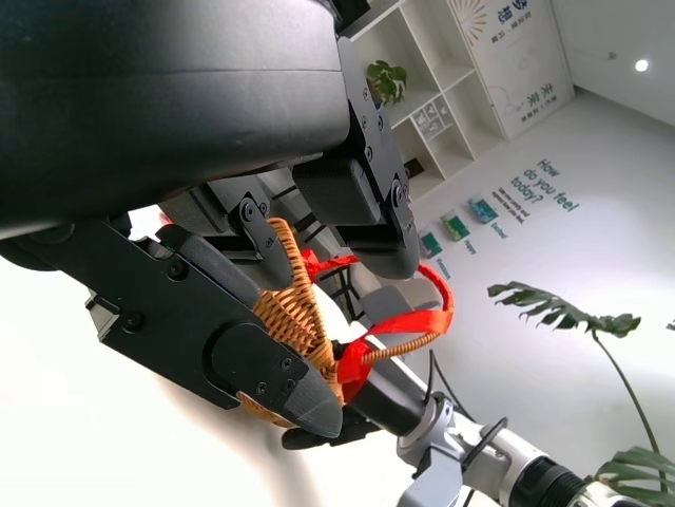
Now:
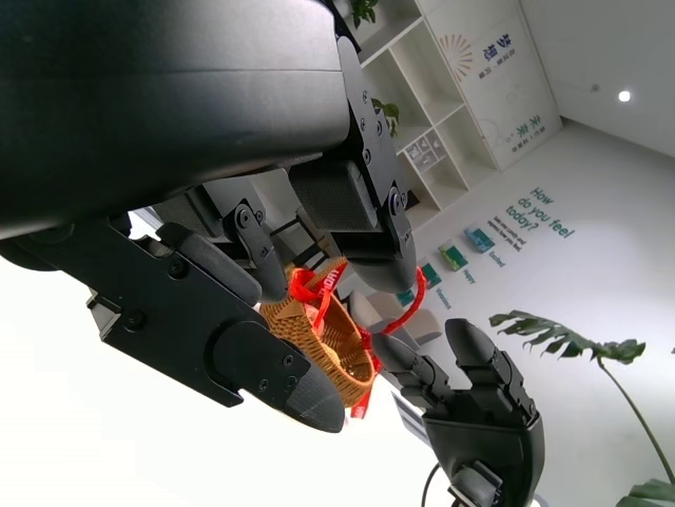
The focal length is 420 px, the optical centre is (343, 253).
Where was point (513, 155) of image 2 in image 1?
[522, 125]
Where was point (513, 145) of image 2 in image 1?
[522, 114]
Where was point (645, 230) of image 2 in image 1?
[651, 206]
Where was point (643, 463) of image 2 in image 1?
[628, 432]
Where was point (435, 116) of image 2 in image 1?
[443, 82]
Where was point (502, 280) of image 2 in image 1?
[503, 251]
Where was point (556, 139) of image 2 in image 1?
[567, 109]
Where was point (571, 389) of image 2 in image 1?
[564, 360]
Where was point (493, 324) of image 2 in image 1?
[491, 295]
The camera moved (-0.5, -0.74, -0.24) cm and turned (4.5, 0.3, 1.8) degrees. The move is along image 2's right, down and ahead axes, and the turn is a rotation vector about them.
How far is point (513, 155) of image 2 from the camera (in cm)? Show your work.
Match in image 1: (522, 125)
Lens distortion: small
Without the rotation = (522, 125) rotated by (-4.5, -0.3, -1.8) degrees = (512, 155)
Parallax in x = 512 - 513 = -1 px, too small to triangulate
Depth by eye ≈ 389.3 cm
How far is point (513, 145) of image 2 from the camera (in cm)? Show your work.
Match in image 1: (522, 114)
Lens distortion: small
Without the rotation = (522, 114) rotated by (-4.5, -0.3, -1.8) degrees = (512, 145)
Parallax in x = 512 - 513 = -1 px, too small to triangulate
Depth by eye ≈ 384.6 cm
